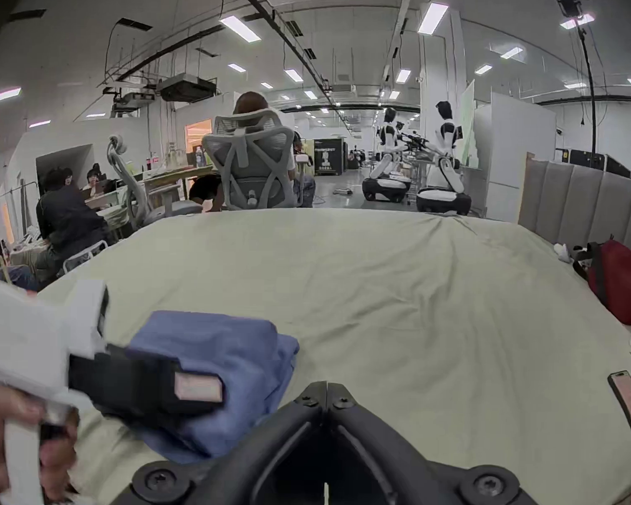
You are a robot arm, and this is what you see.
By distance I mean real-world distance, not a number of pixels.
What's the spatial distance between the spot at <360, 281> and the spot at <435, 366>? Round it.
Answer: 0.24m.
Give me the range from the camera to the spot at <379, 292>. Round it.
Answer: 0.42m.
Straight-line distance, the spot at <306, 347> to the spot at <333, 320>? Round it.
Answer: 0.07m.
